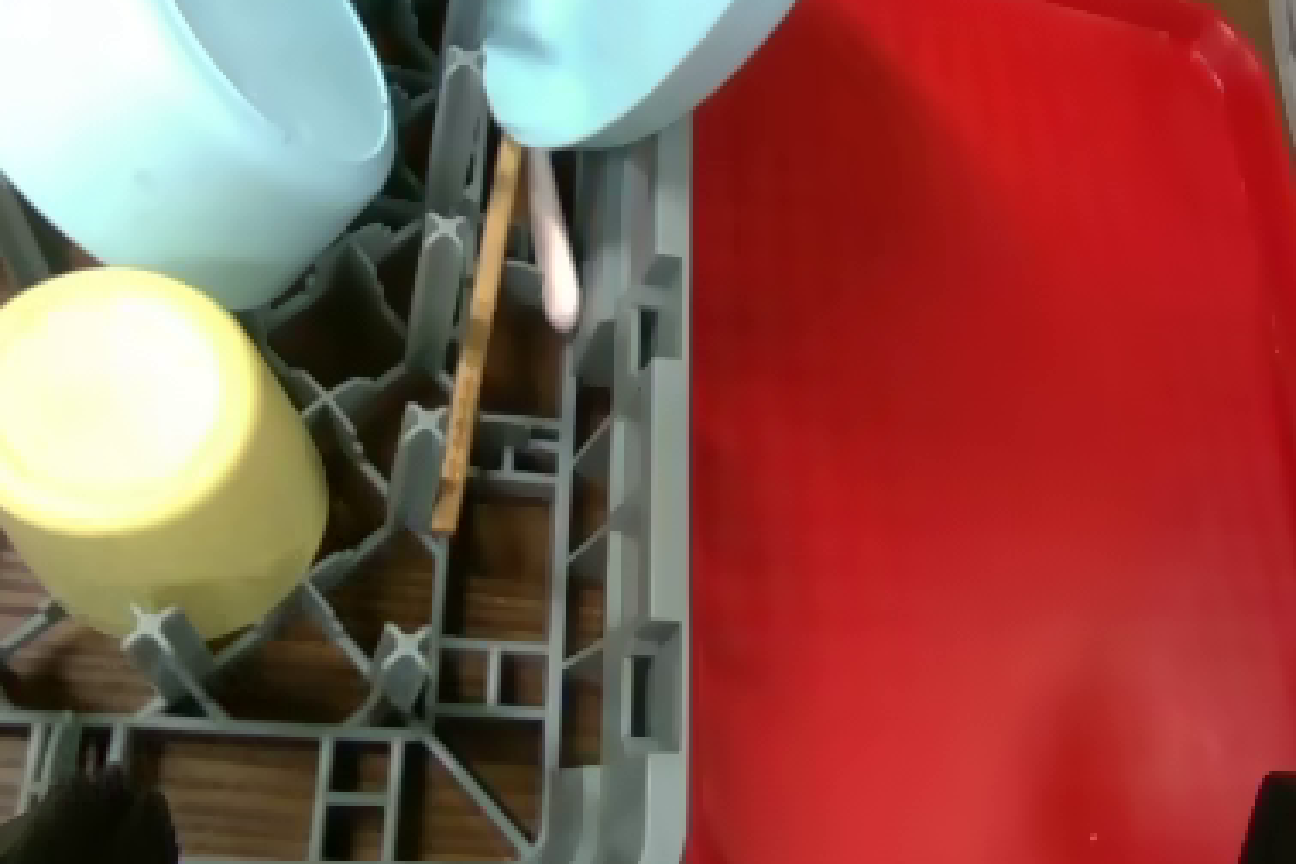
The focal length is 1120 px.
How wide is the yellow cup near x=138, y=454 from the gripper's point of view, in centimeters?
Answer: 5.7cm
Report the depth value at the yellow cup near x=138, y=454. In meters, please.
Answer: 0.215m
